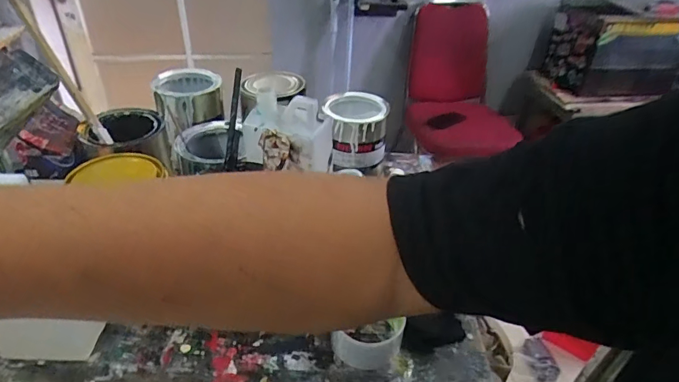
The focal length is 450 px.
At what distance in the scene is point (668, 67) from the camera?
190.3 centimetres

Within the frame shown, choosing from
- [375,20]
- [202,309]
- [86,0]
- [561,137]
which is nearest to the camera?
[202,309]

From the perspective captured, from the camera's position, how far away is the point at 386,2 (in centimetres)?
190.4

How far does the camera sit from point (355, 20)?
1.982 meters

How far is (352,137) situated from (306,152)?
0.219m

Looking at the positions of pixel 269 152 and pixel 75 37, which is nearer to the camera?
pixel 269 152

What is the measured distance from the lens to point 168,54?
6.387 ft

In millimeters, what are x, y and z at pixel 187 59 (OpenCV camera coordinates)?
(-654, -570, 1958)

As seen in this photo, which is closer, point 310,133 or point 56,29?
point 310,133

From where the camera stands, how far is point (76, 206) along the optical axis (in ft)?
0.537

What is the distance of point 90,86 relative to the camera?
6.636 feet

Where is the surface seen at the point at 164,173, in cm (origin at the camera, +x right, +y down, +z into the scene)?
(-20.7, -2.1, 53.5)

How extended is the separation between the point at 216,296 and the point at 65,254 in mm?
63

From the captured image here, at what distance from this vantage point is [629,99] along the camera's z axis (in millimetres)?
1839

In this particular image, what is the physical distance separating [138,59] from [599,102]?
1951 mm

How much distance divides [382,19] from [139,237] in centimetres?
203.3

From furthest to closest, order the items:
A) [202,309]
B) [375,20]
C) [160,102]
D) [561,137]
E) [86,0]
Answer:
[375,20] > [86,0] > [160,102] > [561,137] > [202,309]

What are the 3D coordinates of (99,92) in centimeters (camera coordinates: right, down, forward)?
(-108.3, -44.4, 204.3)

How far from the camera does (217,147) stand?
25.60 inches

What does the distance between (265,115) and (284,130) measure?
0.104ft

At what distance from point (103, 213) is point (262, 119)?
372 millimetres

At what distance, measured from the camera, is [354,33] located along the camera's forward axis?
81.81 inches
